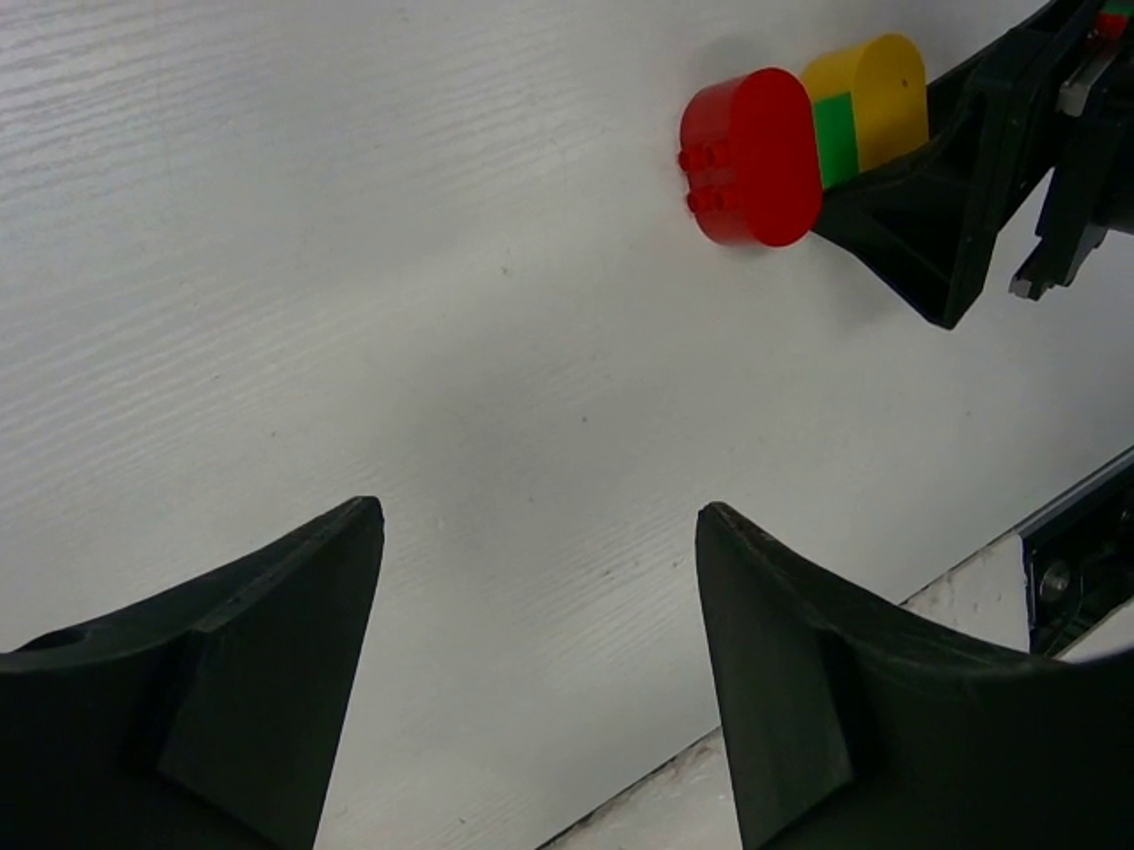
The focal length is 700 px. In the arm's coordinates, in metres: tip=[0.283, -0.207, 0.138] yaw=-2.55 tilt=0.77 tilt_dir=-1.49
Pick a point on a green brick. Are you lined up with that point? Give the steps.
Green brick: pixel (837, 137)
Spot straight below the gripper: (408, 414)
Gap right in the picture ≈ 0.160 m
Gap up in the picture ≈ 0.102 m
Picture right, in the arm's axes = (cos(yaw), sin(yaw)) = (cos(-2.55), sin(-2.55)) = (-0.830, -0.558)
Picture up, in the arm's axes = (-sin(yaw), cos(yaw)) = (0.558, -0.830)
Move = gap right · picture right + gap up · picture up = 0.160 · (-0.830, -0.558) + 0.102 · (0.558, -0.830) = (-0.076, -0.174) m
New position = tip + move = (0.283, -0.207) + (-0.076, -0.174) = (0.207, -0.381) m
Length of the move = √((-0.076)² + (-0.174)²) = 0.190 m
Lined up (within 0.02 m)? 0.190 ≥ 0.02, so no
